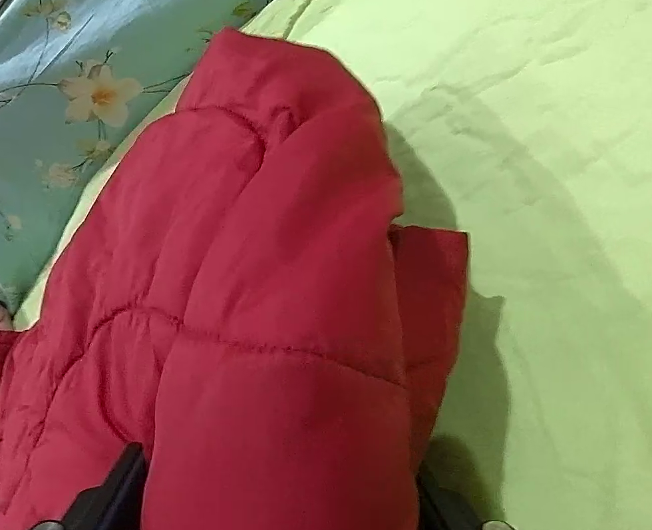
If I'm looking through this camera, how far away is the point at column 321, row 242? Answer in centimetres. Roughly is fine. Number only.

9

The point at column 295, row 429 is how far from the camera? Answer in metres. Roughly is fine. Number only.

0.07

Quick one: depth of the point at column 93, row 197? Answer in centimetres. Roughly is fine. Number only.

50

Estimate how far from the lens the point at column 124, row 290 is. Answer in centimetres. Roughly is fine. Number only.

14

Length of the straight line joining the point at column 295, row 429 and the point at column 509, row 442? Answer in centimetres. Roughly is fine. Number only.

8

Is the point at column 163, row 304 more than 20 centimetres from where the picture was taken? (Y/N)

N

